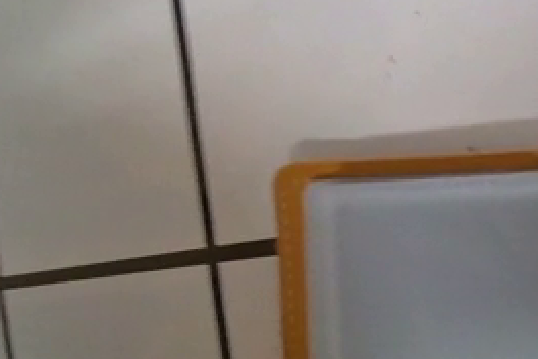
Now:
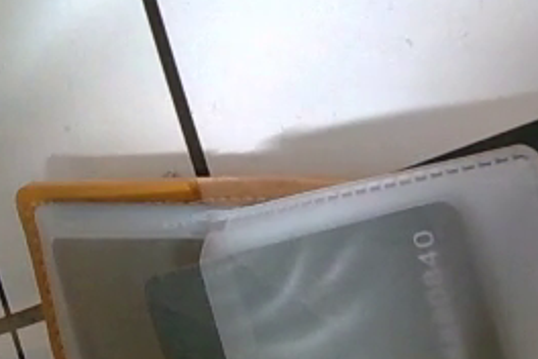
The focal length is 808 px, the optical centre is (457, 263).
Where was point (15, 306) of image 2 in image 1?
[225, 239]
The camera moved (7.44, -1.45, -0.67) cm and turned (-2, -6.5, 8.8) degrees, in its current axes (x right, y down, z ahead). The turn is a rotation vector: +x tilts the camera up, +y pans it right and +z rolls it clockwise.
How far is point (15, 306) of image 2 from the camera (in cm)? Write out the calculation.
Match in image 1: (225, 239)
Lens distortion: small
Corrected for the turn = (225, 239) rotated by (2, 6.5, -8.8) degrees = (318, 240)
Shift in x = 318 − 15 = 303 px
Pixels from centre = 318 − 457 = -139 px
Depth = (focal length × move right − pixels from centre × move ahead) / shift = (808 × 7.44 − (-139) × (-0.67)) / 303 = (6011.52 − 93.13) / 303 = 5918.39 / 303 = 19.5 cm
